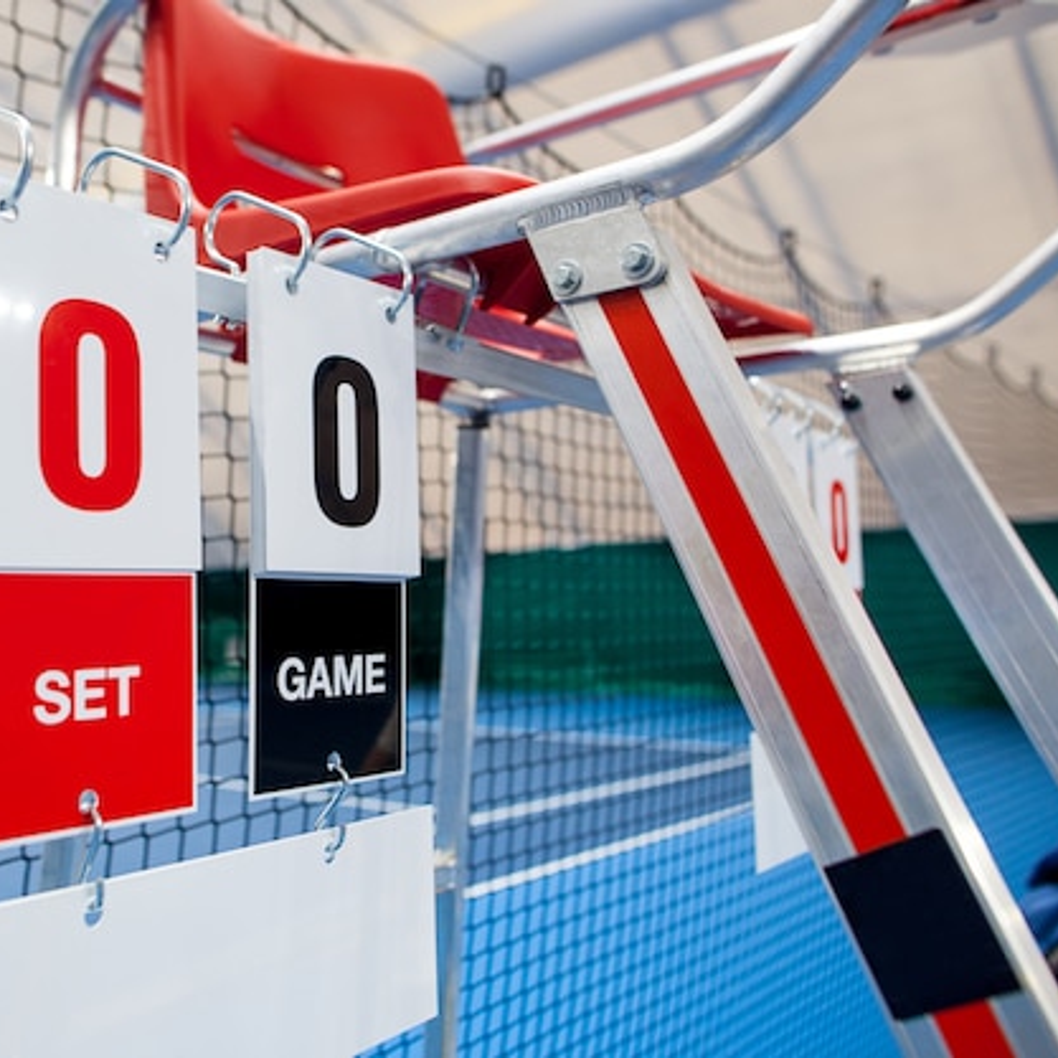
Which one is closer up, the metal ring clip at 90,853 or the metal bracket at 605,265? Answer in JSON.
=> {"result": "metal ring clip"}
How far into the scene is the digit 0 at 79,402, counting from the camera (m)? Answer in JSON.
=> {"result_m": 0.642}
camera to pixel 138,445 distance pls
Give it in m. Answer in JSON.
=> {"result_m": 0.661}
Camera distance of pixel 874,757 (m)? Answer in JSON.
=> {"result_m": 0.639}
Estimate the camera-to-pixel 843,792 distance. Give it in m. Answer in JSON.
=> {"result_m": 0.648}
